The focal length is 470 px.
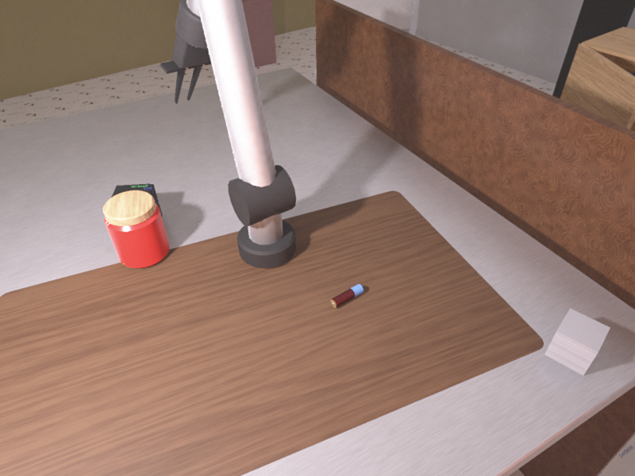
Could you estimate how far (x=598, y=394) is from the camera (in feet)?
1.823

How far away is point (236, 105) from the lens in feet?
1.960

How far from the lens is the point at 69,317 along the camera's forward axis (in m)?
0.653

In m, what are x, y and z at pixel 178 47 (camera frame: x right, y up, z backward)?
(-0.221, 0.303, -0.745)

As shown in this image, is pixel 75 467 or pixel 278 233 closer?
pixel 75 467

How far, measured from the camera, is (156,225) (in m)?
0.700

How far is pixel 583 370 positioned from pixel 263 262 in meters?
0.447

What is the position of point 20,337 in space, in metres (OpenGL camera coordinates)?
(-0.400, -0.134, -0.628)

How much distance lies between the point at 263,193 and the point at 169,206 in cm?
27.8

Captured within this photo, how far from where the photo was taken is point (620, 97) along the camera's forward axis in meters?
1.214

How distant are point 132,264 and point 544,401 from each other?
59.5cm

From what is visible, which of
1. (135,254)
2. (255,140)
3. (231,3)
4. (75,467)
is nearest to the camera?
(75,467)

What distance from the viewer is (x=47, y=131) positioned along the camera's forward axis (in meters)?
1.075

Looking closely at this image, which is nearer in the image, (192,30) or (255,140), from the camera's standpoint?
(255,140)

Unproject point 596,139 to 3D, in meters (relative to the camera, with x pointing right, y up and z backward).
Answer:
(0.429, 0.152, -0.717)

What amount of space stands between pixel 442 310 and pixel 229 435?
32.8 centimetres

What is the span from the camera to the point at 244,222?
678 millimetres

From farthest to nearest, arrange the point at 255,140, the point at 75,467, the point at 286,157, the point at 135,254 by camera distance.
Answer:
the point at 286,157, the point at 135,254, the point at 255,140, the point at 75,467

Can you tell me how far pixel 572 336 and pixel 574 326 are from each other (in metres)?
0.018

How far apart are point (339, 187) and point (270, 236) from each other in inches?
9.32

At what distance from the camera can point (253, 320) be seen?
2.121ft

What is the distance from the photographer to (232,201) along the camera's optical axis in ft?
2.265
